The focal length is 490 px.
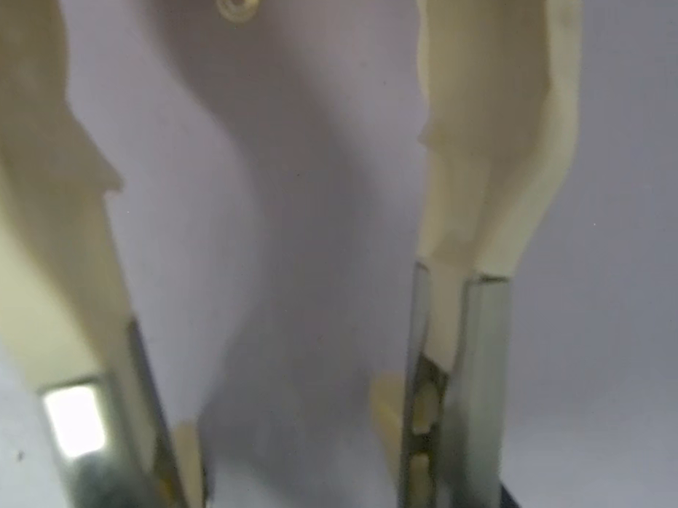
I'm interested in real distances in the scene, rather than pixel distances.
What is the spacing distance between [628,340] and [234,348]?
9.0 cm

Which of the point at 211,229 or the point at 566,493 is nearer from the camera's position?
the point at 211,229

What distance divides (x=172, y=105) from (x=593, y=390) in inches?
4.33

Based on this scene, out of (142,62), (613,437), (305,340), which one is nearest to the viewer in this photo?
(142,62)

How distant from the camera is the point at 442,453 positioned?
0.064m

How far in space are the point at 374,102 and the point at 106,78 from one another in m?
0.046

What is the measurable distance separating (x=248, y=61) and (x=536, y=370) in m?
0.088

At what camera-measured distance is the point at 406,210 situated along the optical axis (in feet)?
0.316

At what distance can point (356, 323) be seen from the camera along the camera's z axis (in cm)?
10.1

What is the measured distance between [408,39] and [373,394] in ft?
0.215

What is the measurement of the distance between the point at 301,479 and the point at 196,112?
73 millimetres

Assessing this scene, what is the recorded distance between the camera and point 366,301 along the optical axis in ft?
0.327

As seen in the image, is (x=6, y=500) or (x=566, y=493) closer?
(x=6, y=500)

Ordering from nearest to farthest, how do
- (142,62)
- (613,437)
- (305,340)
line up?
1. (142,62)
2. (305,340)
3. (613,437)

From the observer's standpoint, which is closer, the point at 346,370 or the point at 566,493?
the point at 346,370

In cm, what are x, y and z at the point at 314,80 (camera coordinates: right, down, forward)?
(-0.4, -2.9, 8.5)

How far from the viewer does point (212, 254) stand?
9.0 centimetres

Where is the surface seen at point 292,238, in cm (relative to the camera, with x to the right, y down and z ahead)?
(-0.9, -0.3, 9.2)

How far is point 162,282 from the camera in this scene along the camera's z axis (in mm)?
89

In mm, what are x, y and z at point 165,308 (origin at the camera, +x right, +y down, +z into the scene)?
(-32, 9, 90)

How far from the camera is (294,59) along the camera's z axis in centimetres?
8.3

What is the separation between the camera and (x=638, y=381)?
12.2cm

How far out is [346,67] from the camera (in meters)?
0.086
